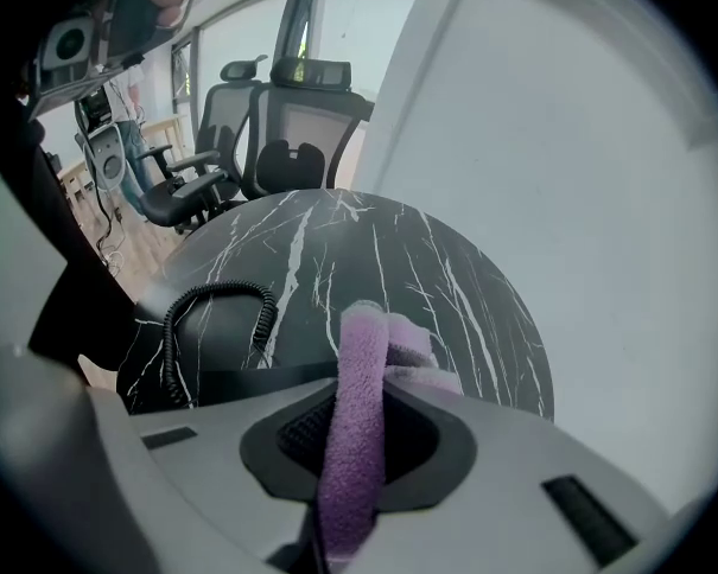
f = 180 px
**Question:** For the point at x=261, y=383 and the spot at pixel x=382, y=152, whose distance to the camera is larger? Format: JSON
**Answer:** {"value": "spot at pixel x=382, y=152"}

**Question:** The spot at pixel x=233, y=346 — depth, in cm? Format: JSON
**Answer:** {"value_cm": 17.4}

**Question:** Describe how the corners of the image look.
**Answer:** Dark and rounded, like a fisheye view.

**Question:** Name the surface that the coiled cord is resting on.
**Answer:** A dark marble-patterned round table.

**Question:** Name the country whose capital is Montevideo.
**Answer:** Montevideo is the capital of Uruguay.

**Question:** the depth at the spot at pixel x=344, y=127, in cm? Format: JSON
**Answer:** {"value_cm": 62.9}

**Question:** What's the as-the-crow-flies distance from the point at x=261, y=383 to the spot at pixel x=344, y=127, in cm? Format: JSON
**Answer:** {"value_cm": 92.1}

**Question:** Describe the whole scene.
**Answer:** A wide-angle view looks over a grey gripper with fuzzy purple fingers toward a round, dark table with white veining. A black coiled cord lies on the table, and black mesh office chairs stand behind it. A person is partly visible in the background at the left, near bright windows, and a plain white wall fills the right side.

